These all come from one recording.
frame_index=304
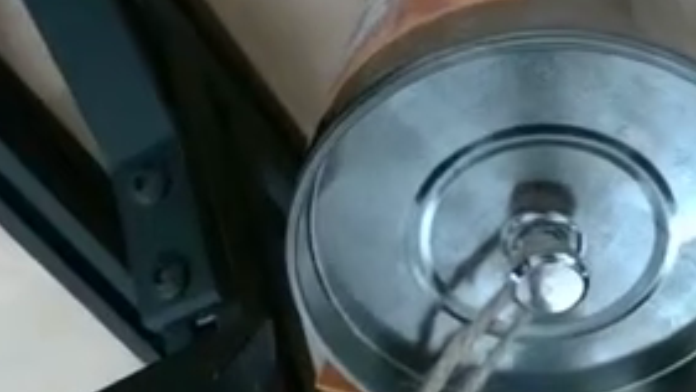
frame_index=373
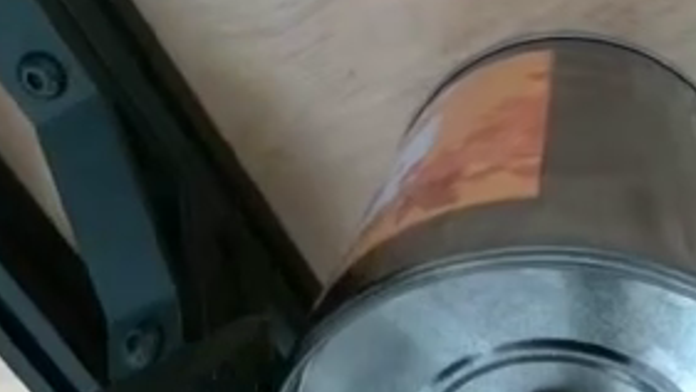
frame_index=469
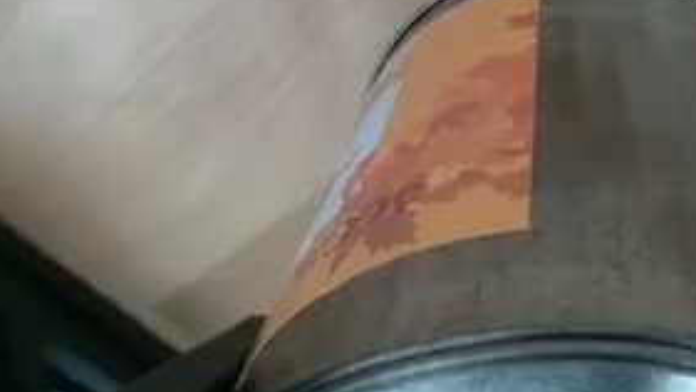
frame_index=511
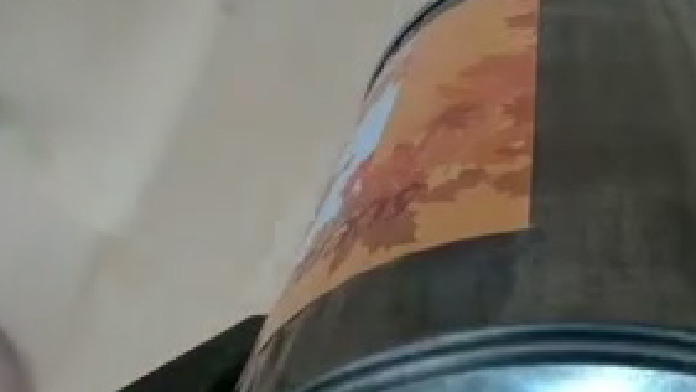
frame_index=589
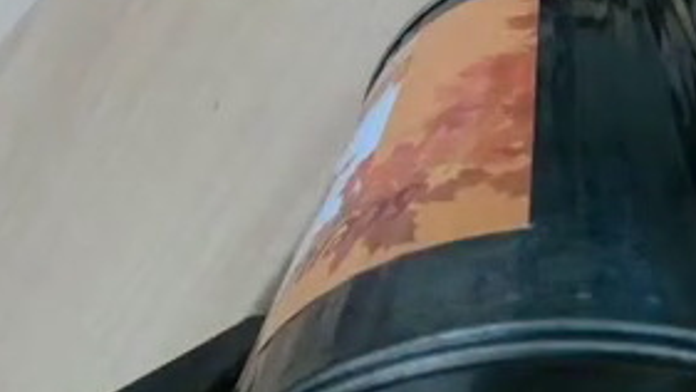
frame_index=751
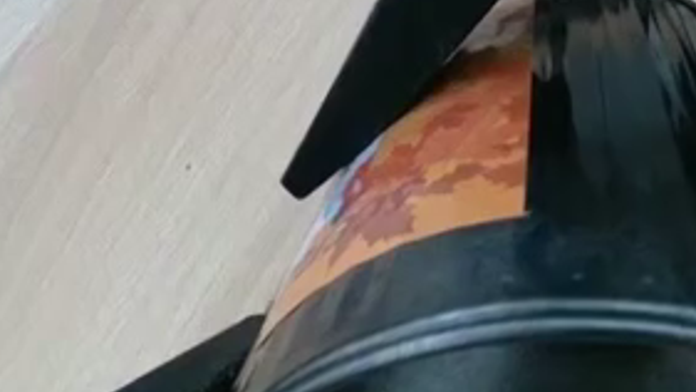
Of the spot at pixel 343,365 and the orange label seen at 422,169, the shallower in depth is the spot at pixel 343,365.
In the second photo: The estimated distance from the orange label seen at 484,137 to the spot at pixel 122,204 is 0.07 m.
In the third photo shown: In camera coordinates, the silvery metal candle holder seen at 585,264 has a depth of 0.06 m.
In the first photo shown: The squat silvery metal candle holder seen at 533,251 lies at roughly 0.12 m from the camera.
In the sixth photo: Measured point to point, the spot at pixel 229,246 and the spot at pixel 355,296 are 0.16 m apart.
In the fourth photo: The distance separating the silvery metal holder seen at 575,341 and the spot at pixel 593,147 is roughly 0.03 m.
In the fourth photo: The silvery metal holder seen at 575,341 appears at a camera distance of 0.06 m.
